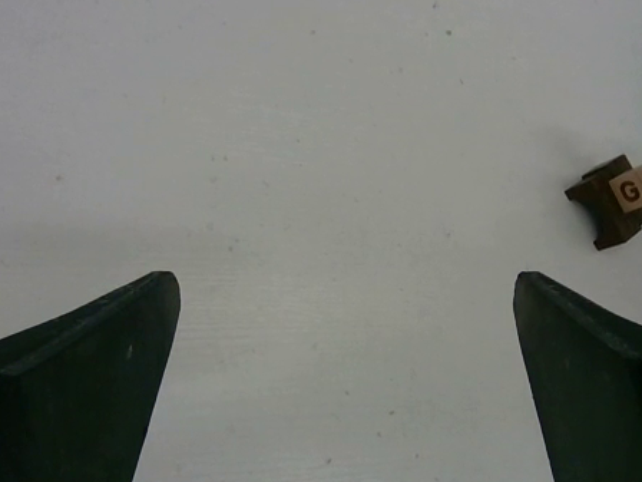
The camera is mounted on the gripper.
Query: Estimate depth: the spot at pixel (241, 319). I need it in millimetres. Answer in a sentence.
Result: In this image, the depth of the spot at pixel (241, 319) is roughly 348 millimetres.
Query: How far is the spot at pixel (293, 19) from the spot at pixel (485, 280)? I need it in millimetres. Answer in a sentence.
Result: The 3D distance between the spot at pixel (293, 19) and the spot at pixel (485, 280) comes to 248 millimetres.
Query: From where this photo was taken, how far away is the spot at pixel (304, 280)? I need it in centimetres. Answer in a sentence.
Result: Relative to the camera, the spot at pixel (304, 280) sits at a depth of 37.0 centimetres.
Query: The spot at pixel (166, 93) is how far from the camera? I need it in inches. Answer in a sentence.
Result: From the lens, the spot at pixel (166, 93) is about 14.6 inches away.
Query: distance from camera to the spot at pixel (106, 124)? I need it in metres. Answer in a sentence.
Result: The depth of the spot at pixel (106, 124) is 0.352 metres.
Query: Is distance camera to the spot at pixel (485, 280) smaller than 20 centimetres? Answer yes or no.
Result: No
